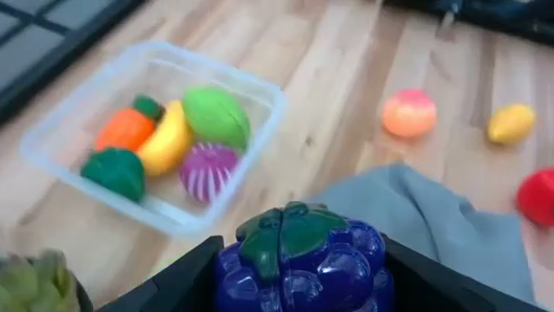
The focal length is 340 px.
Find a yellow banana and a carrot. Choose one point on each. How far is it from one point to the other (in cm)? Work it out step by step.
Yellow banana: pixel (161, 152), depth ≈ 31.0 cm
Carrot: pixel (129, 129), depth ≈ 31.3 cm
Gap in the image plane ≈ 3.8 cm
Depth gap = 31.3 - 31.0 = 0.3 cm
Straight-line distance = sqrt(gap in the image plane^2 + depth gap^2) = sqrt(3.8^2 + 0.3^2) = 3.8 cm
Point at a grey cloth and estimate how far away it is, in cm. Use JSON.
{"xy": [467, 237], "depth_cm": 24.5}
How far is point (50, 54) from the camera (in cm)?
39.4
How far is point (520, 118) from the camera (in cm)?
35.9
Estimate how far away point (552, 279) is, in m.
0.302
